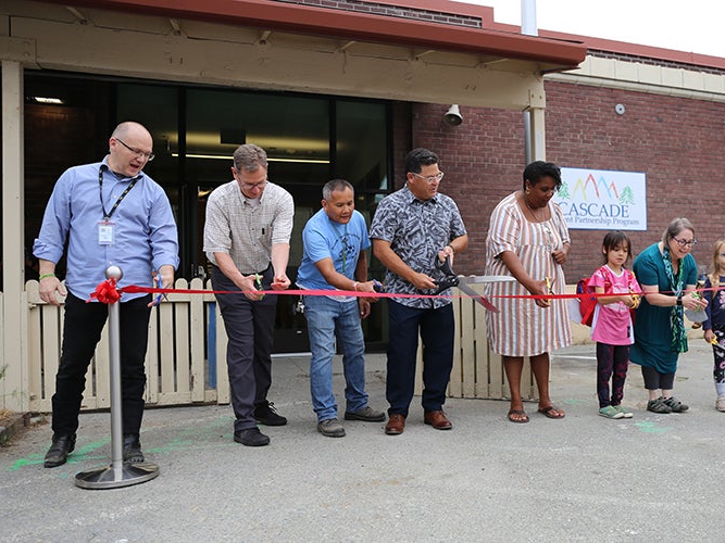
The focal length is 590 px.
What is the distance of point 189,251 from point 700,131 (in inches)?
334

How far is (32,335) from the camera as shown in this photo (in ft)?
14.9

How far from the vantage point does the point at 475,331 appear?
16.7 ft

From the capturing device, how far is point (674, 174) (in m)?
9.74

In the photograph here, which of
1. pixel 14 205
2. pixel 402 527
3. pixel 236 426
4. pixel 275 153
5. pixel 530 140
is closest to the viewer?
pixel 402 527

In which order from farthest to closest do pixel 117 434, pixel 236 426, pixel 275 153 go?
1. pixel 275 153
2. pixel 236 426
3. pixel 117 434

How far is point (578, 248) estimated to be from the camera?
905 centimetres

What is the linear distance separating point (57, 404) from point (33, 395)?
4.64 ft

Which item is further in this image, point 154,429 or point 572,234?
point 572,234

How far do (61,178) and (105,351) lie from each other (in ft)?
6.13

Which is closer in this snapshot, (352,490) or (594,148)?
(352,490)

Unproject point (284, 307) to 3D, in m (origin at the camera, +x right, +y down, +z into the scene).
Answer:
(-1.05, 0.49, 7.97)

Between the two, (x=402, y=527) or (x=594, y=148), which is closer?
(x=402, y=527)

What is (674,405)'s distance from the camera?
14.9 feet

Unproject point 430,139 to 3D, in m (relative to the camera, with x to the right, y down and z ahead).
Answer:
(0.95, -1.83, 8.22)

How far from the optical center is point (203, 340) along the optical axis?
492 centimetres

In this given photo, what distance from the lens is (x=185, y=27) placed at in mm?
4783

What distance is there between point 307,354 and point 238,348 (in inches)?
168

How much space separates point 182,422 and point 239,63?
9.67 ft

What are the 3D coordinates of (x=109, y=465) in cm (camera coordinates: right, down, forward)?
(-140, 107, 331)

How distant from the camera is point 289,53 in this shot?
511 cm

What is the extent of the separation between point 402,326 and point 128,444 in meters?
1.81

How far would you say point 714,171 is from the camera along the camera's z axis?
10007 mm
